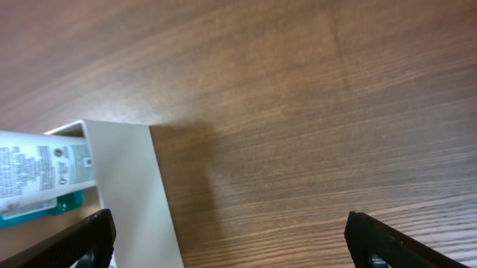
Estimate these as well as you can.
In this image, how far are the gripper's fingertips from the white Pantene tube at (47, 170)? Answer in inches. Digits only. 7.4
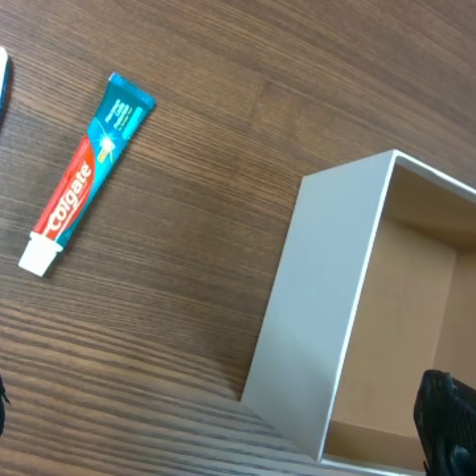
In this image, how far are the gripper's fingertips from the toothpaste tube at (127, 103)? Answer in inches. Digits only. 9.6
